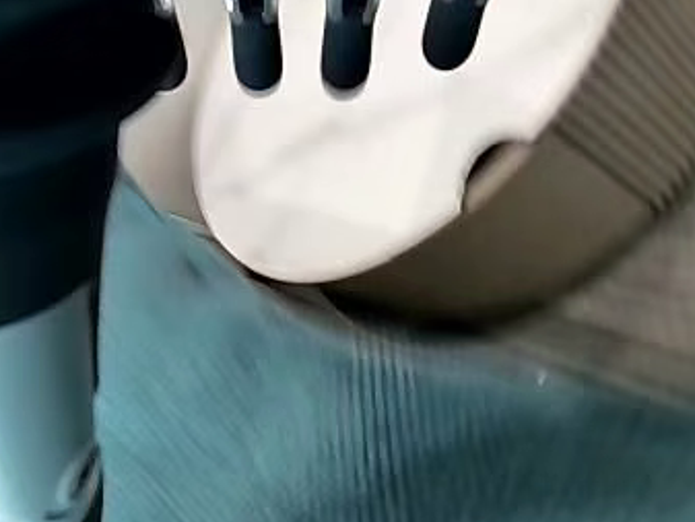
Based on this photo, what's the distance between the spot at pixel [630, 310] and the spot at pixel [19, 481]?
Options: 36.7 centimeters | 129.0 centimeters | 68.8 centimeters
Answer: 68.8 centimeters
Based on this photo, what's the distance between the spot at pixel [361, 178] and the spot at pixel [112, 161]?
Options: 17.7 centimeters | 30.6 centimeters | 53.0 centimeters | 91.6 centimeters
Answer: 53.0 centimeters
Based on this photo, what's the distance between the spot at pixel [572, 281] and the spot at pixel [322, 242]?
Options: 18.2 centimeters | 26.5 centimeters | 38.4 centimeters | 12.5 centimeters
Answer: 26.5 centimeters
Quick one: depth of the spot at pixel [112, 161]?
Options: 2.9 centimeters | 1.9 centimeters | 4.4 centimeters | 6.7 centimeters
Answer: 6.7 centimeters
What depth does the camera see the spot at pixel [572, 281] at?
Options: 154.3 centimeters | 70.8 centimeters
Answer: 70.8 centimeters
